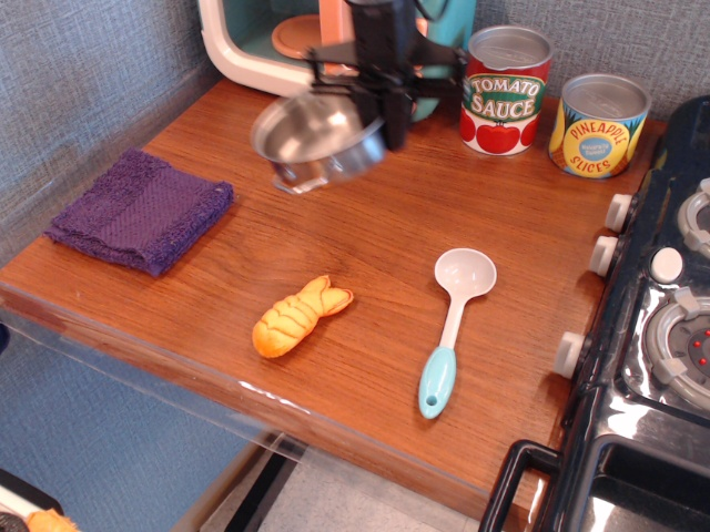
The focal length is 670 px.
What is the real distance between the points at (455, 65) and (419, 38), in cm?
3.6
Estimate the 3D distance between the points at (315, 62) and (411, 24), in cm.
6.4
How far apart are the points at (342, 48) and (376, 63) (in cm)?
3.1
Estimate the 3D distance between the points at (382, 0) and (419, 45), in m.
0.05
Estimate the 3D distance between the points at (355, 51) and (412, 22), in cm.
3.9
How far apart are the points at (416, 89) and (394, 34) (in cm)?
4.3
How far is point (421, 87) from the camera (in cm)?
42.0
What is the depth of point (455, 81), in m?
0.41
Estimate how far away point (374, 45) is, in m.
0.40
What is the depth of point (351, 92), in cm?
43.6
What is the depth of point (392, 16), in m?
0.38
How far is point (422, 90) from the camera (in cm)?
42.1
